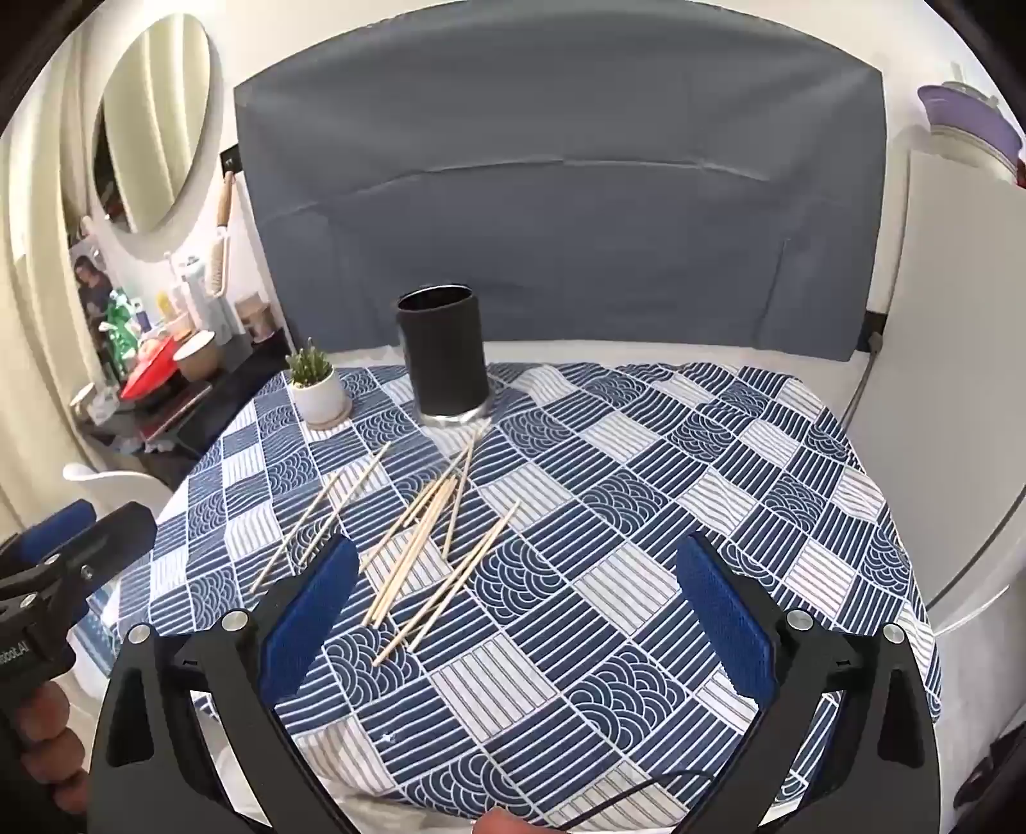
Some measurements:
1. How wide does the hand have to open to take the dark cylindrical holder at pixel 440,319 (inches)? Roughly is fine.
4 in
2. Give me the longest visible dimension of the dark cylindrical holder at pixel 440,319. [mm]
189 mm
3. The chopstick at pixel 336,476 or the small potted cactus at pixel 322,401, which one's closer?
The chopstick
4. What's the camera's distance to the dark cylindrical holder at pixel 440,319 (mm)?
438 mm
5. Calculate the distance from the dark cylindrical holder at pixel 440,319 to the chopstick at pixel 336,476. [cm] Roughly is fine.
22 cm
